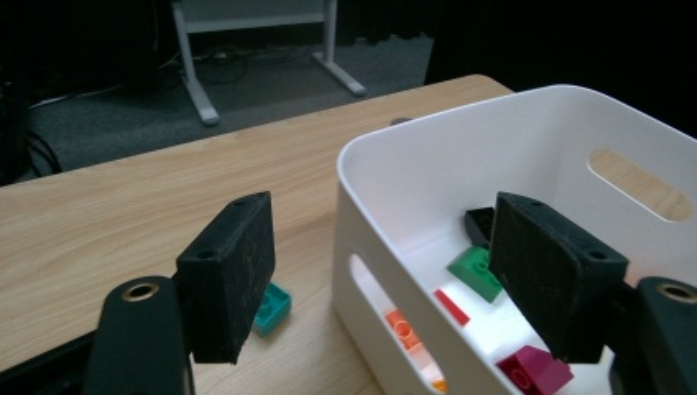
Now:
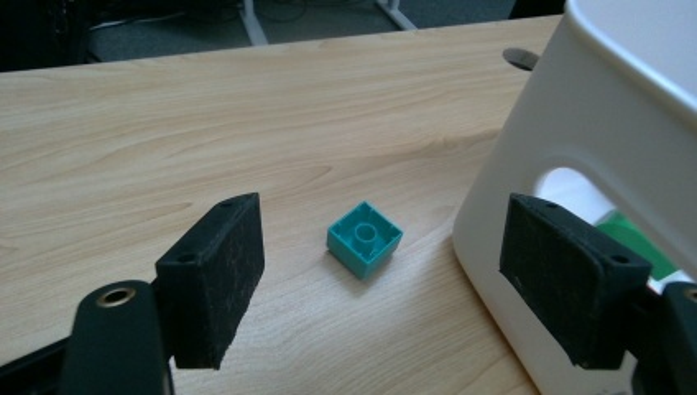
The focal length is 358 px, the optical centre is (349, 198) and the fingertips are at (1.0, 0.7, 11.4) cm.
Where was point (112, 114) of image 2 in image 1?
[53, 224]
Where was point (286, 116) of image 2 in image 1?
[206, 205]
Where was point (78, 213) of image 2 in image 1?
[26, 316]
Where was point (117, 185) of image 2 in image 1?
[60, 287]
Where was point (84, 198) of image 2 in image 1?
[31, 303]
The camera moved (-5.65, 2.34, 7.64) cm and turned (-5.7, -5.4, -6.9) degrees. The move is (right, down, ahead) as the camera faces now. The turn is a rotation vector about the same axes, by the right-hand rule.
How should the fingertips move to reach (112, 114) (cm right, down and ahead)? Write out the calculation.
Match in image 1: (53, 224)
Lens distortion: small
With the camera's turn undone = (53, 224) rotated by (5.7, 5.4, 6.9) degrees = (106, 156)
Shift in y = 156 - 114 = 42 px
Pixels from centre = 156 - 198 = -42 px
Depth = (focal length · move down - pixels from centre · move ahead) / shift = (358 · 2.34 - (-42) · 7.64) / 42 = (837.72 - (-320.88)) / 42 = 1158.6 / 42 = 27.6 cm
Right of the camera = (x - centre x) · depth / focal length = (112 - 349) · 27.6 / 358 = -18.3 cm
Down from the camera = (y - centre y) · depth / focal length = (114 - 198) · 27.6 / 358 = -6.5 cm
From the fingertips = (right, down, depth) - fingertips = (-18.3, -6.5, 27.6) - (1.0, 0.7, 11.4) = (-19.3, -7.2, 16.2) cm
Between the fingers? no
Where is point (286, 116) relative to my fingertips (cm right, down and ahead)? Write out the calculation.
Match in image 1: (206, 205)
Lens distortion: small
With the camera's turn undone = (206, 205) rotated by (5.7, 5.4, 6.9) degrees = (245, 155)
Shift in x = 245 - 286 = -41 px
Pixels from centre = 245 - 349 = -104 px
Depth = (focal length · move right - pixels from centre · move ahead) / shift = (358 · (-5.65) - (-104) · 7.64) / (-41) = (-2022.7 - (-794.56)) / (-41) = -1228.14 / (-41) = 30.0 cm
Right of the camera = (x - centre x) · depth / focal length = (286 - 349) · 30.0 / 358 = -5.3 cm
Down from the camera = (y - centre y) · depth / focal length = (116 - 198) · 30.0 / 358 = -6.9 cm
From the fingertips = (right, down, depth) - fingertips = (-5.3, -6.9, 30.0) - (1.0, 0.7, 11.4) = (-6.3, -7.6, 18.6) cm
Between the fingers? no
